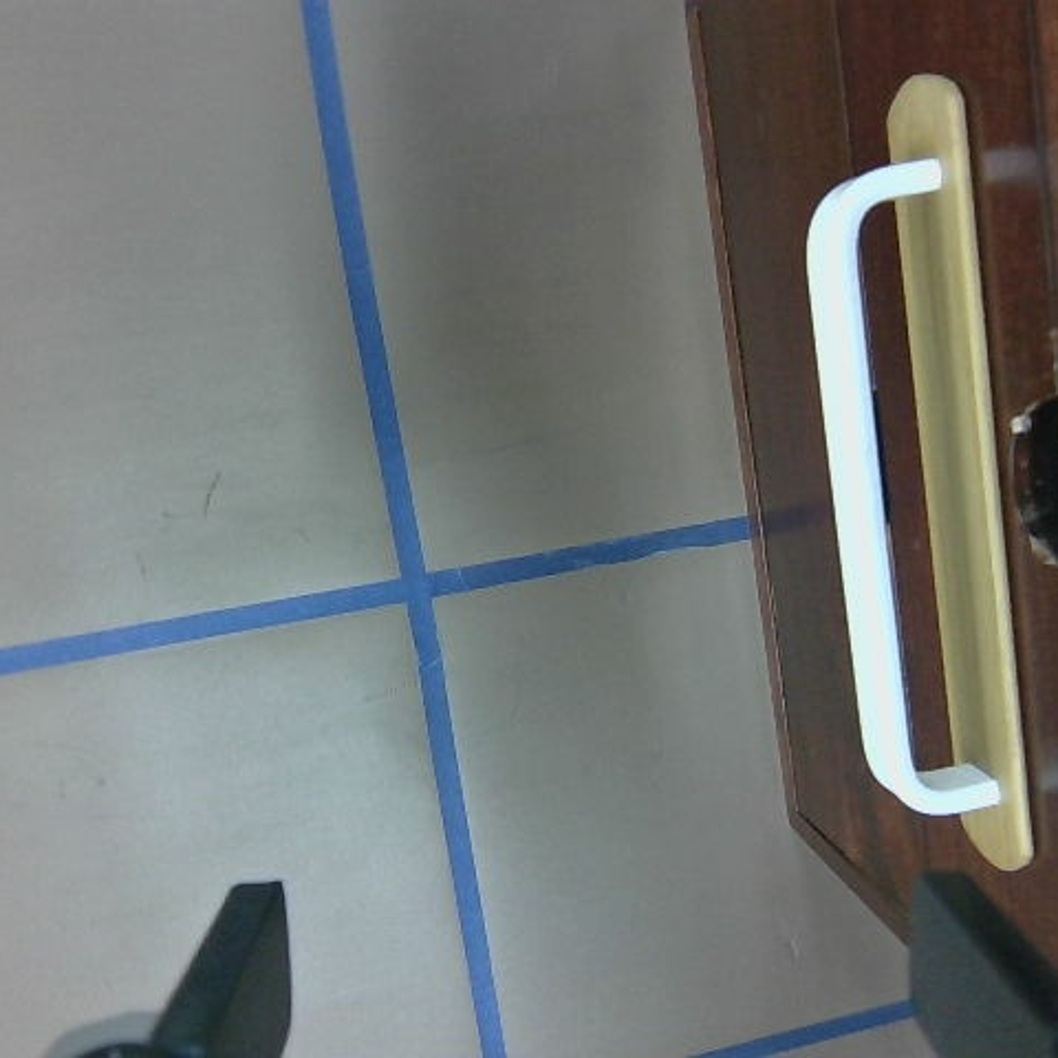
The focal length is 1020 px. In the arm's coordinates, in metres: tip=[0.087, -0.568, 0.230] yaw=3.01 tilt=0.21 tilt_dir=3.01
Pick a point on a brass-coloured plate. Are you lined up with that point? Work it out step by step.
Brass-coloured plate: pixel (926, 115)
Where the gripper would land: (418, 608)
Offset right in the picture ≈ 0.108 m
Offset up in the picture ≈ 0.145 m
Picture right, in the arm's axes = (cos(yaw), sin(yaw)) = (cos(3.01), sin(3.01)) = (-0.991, 0.131)
Picture up, in the arm's axes = (-sin(yaw), cos(yaw)) = (-0.131, -0.991)
Move = offset right · picture right + offset up · picture up = 0.108 · (-0.991, 0.131) + 0.145 · (-0.131, -0.991) = (-0.126, -0.130) m
Target = tip + move = (0.087, -0.568) + (-0.126, -0.130) = (-0.039, -0.698) m
Length of the move = √((-0.126)² + (-0.130)²) = 0.181 m
Lined up (within 0.02 m)? 0.181 ≥ 0.02, so no
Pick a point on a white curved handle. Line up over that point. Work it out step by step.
White curved handle: pixel (959, 787)
Where the gripper would land: (418, 608)
Offset right in the picture ≈ 0.123 m
Offset up in the picture ≈ -0.023 m
Picture right, in the arm's axes = (cos(yaw), sin(yaw)) = (cos(3.01), sin(3.01)) = (-0.991, 0.131)
Picture up, in the arm's axes = (-sin(yaw), cos(yaw)) = (-0.131, -0.991)
Move = offset right · picture right + offset up · picture up = 0.123 · (-0.991, 0.131) + (-0.023) · (-0.131, -0.991) = (-0.119, 0.039) m
Target = tip + move = (0.087, -0.568) + (-0.119, 0.039) = (-0.032, -0.529) m
Length of the move = √((-0.119)² + 0.039²) = 0.125 m
Lined up already (within 0.02 m)? 0.125 ≥ 0.02, so no
